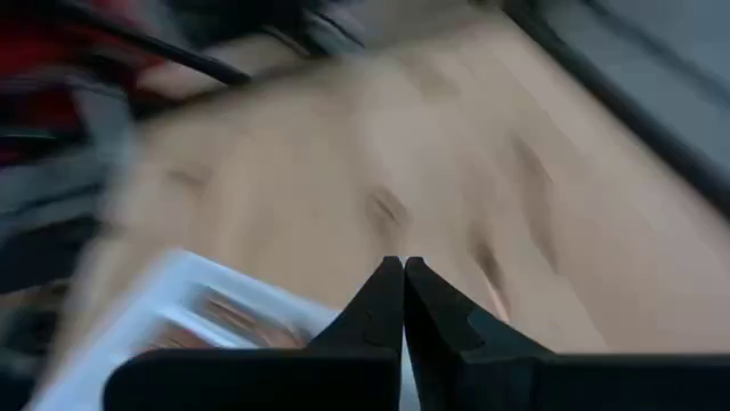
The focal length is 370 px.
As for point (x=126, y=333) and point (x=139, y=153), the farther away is point (x=139, y=153).
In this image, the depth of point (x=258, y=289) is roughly 36 centimetres.
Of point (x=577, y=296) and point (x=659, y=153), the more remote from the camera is point (x=659, y=153).
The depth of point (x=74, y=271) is 50 centimetres.
